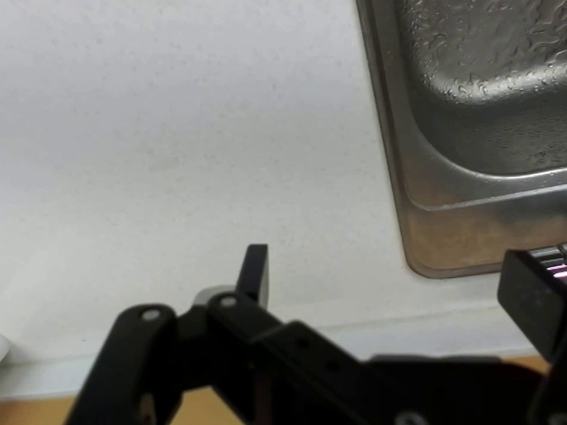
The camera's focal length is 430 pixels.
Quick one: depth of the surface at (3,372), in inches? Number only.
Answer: 25.4
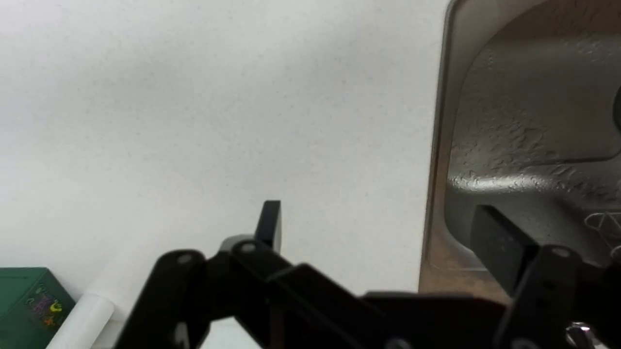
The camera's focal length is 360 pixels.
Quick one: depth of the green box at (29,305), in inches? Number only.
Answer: 23.1
